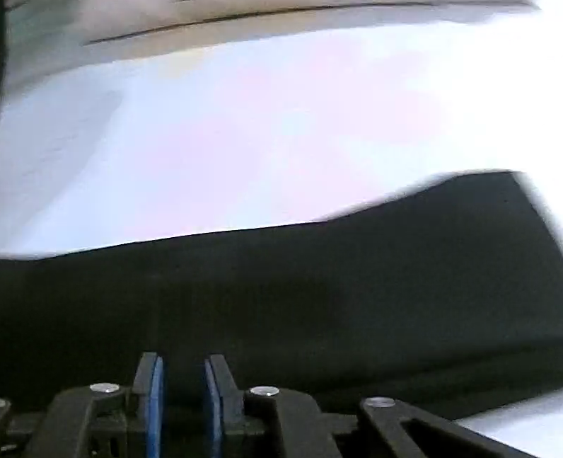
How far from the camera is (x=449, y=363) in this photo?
219 millimetres

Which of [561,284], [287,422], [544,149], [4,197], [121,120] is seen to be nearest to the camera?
[287,422]

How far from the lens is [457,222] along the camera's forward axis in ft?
0.924

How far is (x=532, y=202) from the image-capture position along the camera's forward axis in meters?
0.287

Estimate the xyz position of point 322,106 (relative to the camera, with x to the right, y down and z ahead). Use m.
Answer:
(0.034, -0.098, 0.416)

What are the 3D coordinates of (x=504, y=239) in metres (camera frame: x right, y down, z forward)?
(0.121, 0.005, 0.266)

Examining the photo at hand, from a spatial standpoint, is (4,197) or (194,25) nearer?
(4,197)

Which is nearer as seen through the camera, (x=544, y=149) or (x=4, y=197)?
(x=544, y=149)

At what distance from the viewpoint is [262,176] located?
1.175 feet

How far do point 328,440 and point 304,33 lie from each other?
0.522m

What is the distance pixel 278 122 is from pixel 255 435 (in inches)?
13.47

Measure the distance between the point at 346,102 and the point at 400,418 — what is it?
357mm

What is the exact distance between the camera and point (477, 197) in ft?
0.966

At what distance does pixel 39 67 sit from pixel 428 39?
509mm

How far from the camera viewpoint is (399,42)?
1.601ft

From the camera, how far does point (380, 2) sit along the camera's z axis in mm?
566

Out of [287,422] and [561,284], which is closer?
[287,422]

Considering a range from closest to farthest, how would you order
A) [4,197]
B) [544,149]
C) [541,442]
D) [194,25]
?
[541,442]
[544,149]
[4,197]
[194,25]

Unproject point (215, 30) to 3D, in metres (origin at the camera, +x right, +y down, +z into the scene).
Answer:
(-0.073, -0.240, 0.603)

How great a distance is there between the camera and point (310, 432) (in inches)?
3.20

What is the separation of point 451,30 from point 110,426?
0.513 m

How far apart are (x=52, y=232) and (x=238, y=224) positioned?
140 mm

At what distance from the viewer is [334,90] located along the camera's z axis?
17.15 inches
